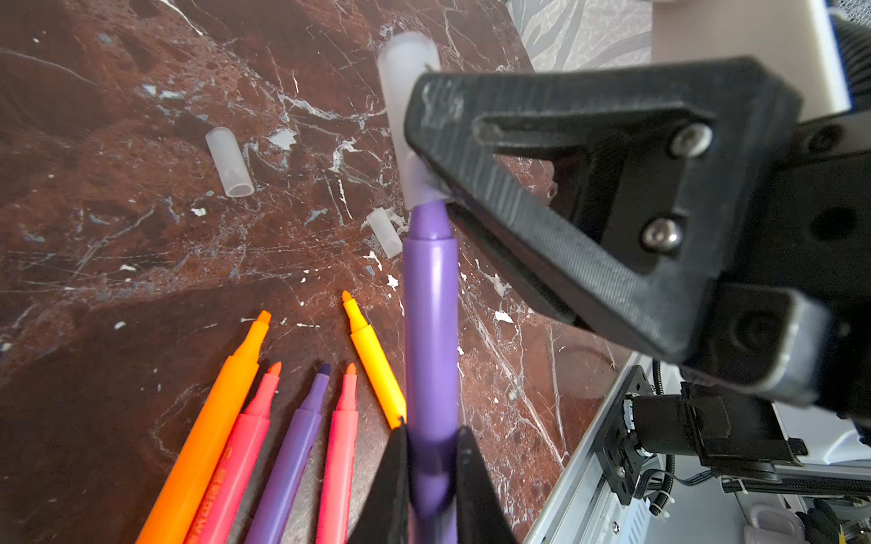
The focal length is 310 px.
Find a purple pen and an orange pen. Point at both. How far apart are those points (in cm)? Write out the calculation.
Purple pen: pixel (279, 493), depth ≈ 14.7 cm
Orange pen: pixel (168, 524), depth ≈ 12.1 cm
Difference in the image plane ≈ 3.2 cm
Depth difference = 14.7 − 12.1 = 2.6 cm
Distance = √(difference in the image plane² + depth difference²) = √(3.2² + 2.6²) = 4.1 cm
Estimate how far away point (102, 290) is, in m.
0.138
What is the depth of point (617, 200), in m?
0.081
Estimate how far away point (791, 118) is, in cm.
6.7
